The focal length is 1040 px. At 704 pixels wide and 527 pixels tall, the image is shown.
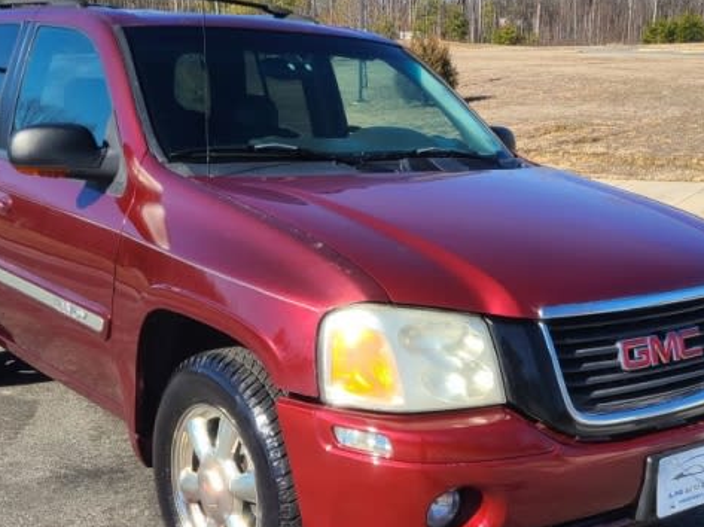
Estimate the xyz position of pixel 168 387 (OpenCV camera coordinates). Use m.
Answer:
(-0.56, 0.38, 3.17)

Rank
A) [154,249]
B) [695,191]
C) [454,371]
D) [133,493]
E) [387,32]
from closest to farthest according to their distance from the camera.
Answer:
[454,371] < [154,249] < [133,493] < [695,191] < [387,32]

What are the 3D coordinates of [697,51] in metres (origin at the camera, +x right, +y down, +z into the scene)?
(20.63, -12.65, 62.38)

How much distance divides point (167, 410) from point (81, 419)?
1861 millimetres

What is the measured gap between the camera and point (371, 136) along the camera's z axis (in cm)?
407

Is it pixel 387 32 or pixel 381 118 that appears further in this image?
pixel 387 32

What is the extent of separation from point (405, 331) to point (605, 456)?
0.61m

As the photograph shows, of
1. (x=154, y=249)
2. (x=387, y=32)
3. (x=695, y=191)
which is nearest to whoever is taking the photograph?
(x=154, y=249)

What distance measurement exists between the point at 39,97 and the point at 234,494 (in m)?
1.99

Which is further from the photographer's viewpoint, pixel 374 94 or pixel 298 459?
pixel 374 94

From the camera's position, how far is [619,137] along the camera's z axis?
63.0 feet

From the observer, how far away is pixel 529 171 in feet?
13.0

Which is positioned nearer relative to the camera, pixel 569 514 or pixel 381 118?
pixel 569 514

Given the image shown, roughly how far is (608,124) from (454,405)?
2001cm

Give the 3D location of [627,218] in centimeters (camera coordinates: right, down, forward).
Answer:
(89, -15, 336)

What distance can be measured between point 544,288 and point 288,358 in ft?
2.25

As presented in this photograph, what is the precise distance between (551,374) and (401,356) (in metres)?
0.39

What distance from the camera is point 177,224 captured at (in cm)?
316

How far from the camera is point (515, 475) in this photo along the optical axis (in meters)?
2.53

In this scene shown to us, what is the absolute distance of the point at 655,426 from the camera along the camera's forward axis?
2759 mm

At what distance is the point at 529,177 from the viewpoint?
3.82 meters

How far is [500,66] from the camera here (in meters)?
44.9

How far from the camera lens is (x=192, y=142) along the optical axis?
11.7 feet
